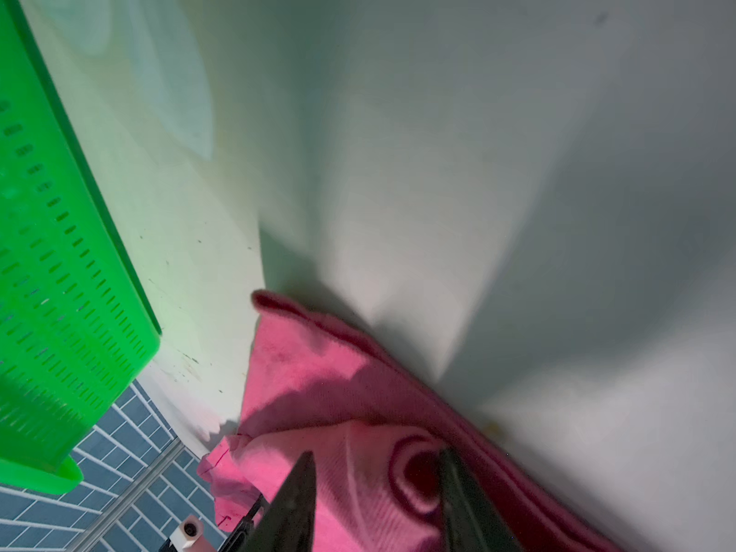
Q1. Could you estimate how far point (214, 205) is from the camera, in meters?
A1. 0.108 meters.

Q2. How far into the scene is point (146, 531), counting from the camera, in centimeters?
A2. 78.6 centimeters.

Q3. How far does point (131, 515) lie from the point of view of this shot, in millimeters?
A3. 788 millimeters.

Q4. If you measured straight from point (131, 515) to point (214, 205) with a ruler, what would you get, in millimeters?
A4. 1070 millimeters.

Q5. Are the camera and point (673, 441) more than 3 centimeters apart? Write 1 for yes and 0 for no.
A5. 1

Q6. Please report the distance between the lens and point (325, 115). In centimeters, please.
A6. 6.7 centimeters.

